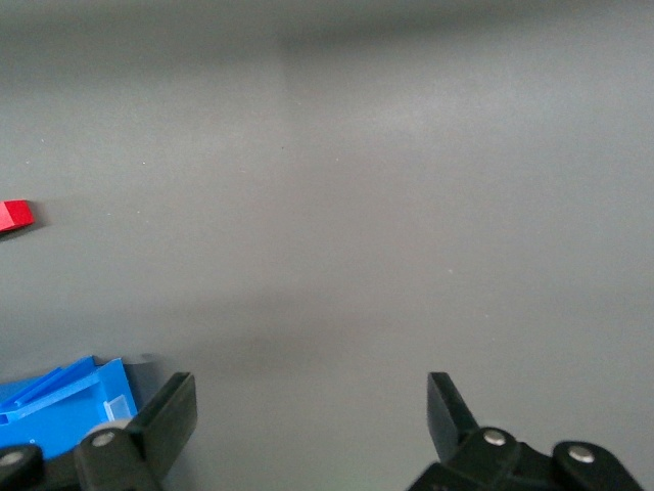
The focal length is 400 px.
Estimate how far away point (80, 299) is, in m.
0.593
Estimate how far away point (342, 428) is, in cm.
61.3
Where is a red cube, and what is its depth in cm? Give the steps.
Pixel: (16, 215)
Endpoints: (17, 199), (17, 228)
Size in pixels = 228 - 199 = 29 px
Actual size ≈ 4.3 cm
Depth = focal length × actual size / size in pixels = 400 × 4.3 / 29 = 59.3 cm
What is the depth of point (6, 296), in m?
0.597
